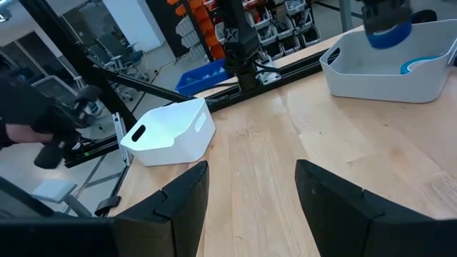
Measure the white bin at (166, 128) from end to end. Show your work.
True size ~ 21.0 cm
Edges: (125, 146), (214, 125)
Size in pixels = sqrt((214 - 125)**2 + (146 - 125)**2) = 91 px
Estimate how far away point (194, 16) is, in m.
2.320
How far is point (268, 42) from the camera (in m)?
2.094
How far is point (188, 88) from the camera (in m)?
2.254
